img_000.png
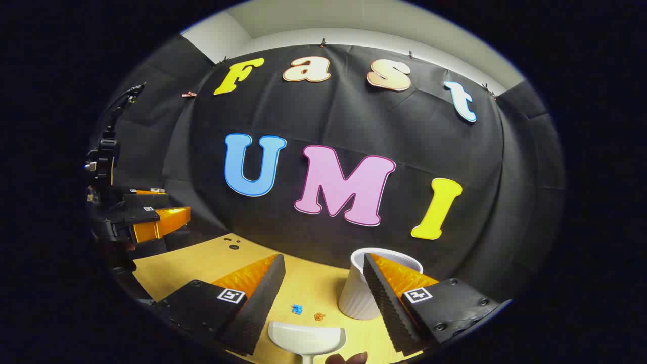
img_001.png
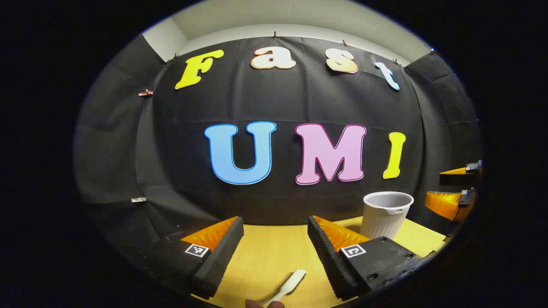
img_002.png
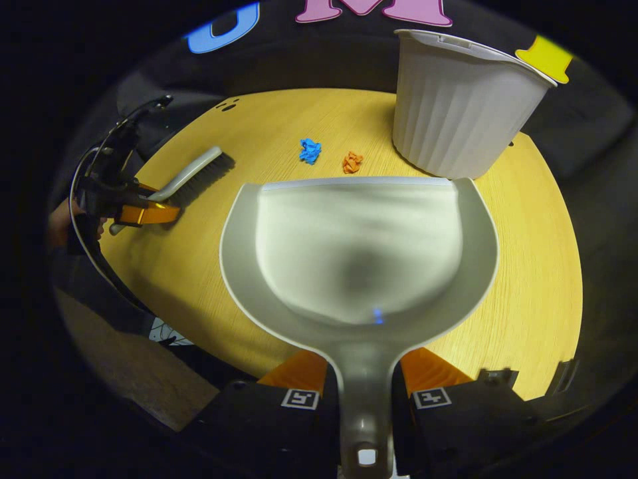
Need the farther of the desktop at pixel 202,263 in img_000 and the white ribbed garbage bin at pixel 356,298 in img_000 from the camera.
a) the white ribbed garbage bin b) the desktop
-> b)
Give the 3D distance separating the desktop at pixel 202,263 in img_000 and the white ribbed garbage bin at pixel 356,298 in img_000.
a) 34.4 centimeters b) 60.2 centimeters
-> b)
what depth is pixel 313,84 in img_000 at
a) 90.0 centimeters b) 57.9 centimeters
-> b)
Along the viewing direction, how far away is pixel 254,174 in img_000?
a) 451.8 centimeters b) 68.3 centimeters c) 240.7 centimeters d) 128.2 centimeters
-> b)
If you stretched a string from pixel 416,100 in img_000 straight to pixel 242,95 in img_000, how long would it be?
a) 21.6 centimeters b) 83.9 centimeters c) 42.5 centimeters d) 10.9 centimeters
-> b)
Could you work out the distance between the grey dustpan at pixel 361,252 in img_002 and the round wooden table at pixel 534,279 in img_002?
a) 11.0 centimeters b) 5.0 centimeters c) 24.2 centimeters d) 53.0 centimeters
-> c)
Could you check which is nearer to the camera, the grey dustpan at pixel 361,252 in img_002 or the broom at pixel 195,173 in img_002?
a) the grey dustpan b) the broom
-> a)
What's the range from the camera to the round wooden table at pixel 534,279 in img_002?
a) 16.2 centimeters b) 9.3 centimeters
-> a)
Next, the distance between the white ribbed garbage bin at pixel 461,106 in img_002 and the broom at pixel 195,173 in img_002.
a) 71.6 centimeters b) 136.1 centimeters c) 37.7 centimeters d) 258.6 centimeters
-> c)
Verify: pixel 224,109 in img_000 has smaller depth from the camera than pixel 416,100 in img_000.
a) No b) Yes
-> a)
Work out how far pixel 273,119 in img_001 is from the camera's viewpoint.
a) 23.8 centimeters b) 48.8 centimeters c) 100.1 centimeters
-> b)
